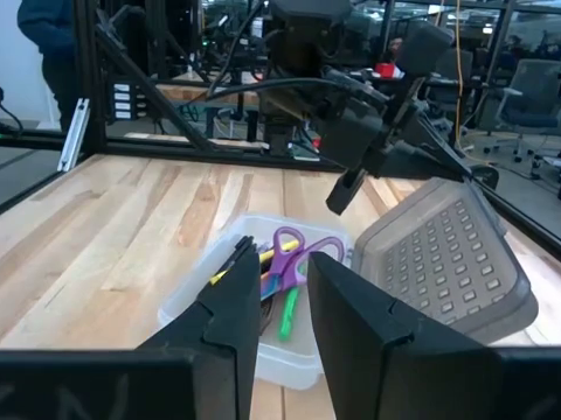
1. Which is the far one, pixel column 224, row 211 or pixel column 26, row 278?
pixel column 224, row 211
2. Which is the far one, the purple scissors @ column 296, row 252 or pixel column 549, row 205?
pixel column 549, row 205
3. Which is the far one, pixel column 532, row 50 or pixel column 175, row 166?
pixel column 532, row 50
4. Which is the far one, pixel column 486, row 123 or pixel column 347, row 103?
pixel column 486, row 123
